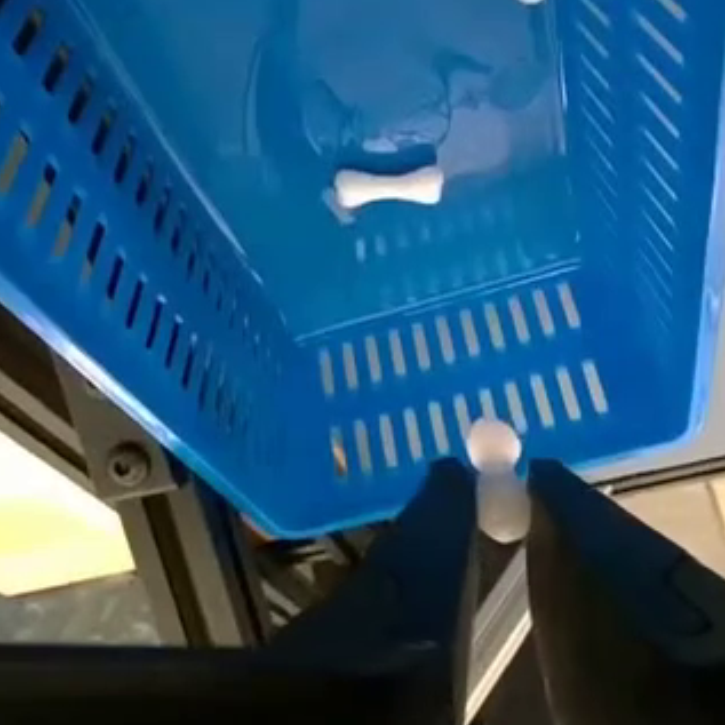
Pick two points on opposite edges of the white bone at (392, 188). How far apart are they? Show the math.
Actual size ≈ 2.6 cm
Opposite edges: (334, 191), (441, 186)
Size in the image = √((441 − 334)² + (191 − 186)²) = 107 px
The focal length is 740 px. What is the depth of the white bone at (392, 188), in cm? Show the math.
Distance from the camera = focal length × actual size ÷ size in the image = 740 × 2.6 ÷ 107 = 18.0 cm
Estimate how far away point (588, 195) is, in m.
0.18
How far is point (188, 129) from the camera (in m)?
0.16
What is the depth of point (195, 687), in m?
0.04
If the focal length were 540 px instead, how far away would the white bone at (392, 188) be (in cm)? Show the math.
Distance from the camera = focal length × actual size ÷ size in the image = 540 × 2.6 ÷ 107 = 13.1 cm
